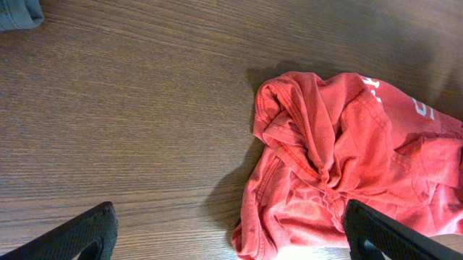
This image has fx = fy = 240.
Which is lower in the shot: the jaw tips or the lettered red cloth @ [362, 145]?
In the shot, the jaw tips appear lower than the lettered red cloth @ [362, 145].
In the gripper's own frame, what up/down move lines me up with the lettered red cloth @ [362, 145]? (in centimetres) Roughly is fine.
Move 7 centimetres down.
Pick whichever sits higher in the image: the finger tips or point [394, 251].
In the image, the finger tips appear higher than point [394, 251].
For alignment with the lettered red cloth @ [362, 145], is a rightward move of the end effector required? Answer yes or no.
yes
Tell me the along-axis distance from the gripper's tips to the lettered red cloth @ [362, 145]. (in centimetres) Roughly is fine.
About 18 centimetres along the axis.
